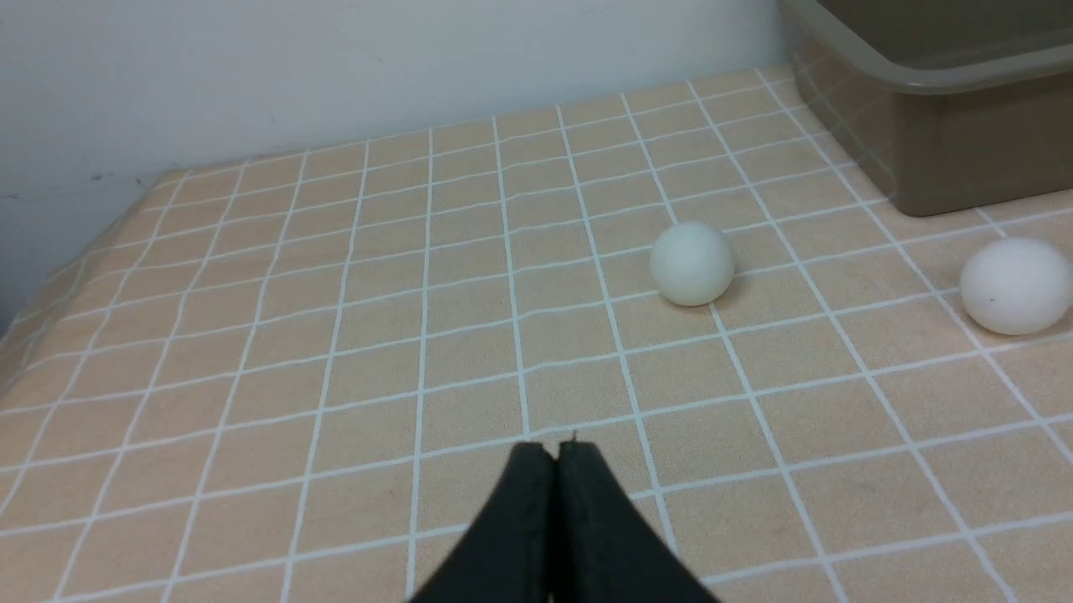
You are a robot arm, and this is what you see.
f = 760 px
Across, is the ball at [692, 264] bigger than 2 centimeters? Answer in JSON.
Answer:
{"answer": true}
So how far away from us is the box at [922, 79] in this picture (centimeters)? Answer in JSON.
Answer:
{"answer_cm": 31.3}
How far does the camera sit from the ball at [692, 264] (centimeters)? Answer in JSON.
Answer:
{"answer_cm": 34.2}
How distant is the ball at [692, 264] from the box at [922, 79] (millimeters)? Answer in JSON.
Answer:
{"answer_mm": 119}
